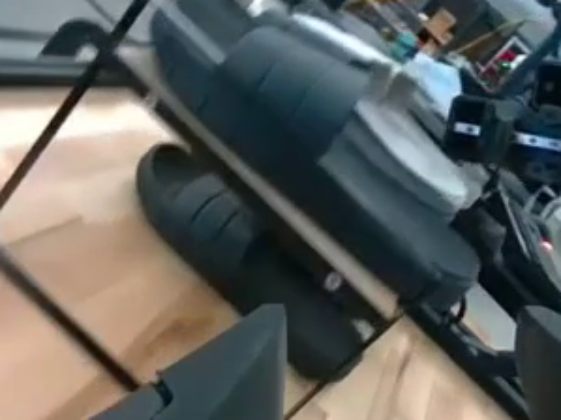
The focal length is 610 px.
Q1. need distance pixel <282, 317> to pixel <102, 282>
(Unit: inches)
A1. Straight line: 12.7 inches.

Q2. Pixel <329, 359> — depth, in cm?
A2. Close to 47.7 centimeters.

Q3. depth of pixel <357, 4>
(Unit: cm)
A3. I'd estimate 111.8 centimeters.

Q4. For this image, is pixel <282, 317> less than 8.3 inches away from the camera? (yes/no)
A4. Yes.

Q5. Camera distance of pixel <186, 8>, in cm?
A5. About 32.6 centimeters.

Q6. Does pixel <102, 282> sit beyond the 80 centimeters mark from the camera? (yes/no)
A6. No.

